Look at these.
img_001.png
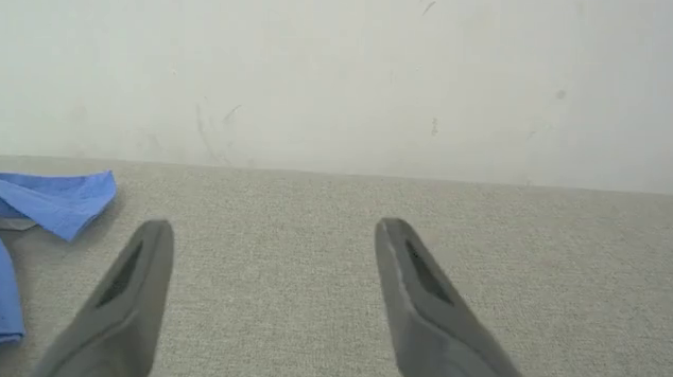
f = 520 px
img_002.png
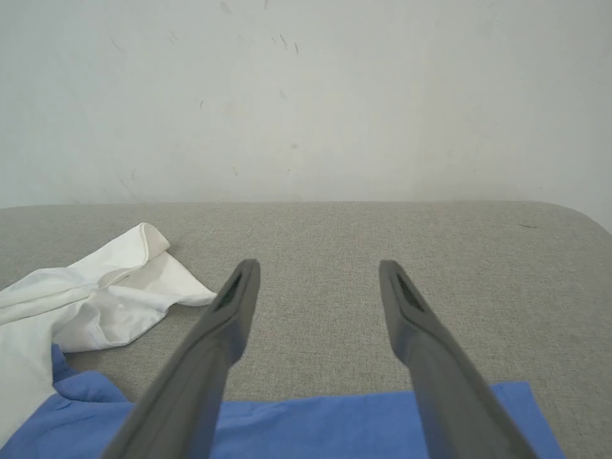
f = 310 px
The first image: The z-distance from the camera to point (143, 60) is 55.4 centimeters.
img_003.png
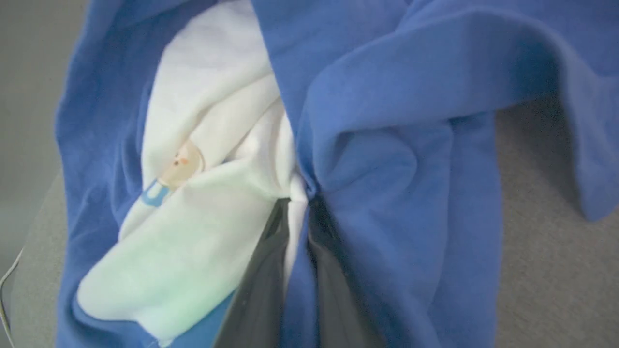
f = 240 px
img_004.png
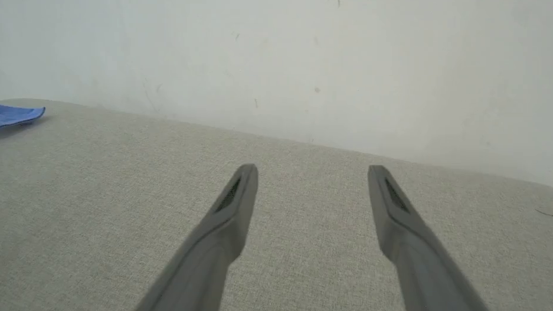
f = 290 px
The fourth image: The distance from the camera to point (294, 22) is 47.8 centimeters.
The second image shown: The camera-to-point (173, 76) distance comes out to 53.2 centimeters.
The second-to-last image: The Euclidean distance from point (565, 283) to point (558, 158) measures 6.3 centimeters.
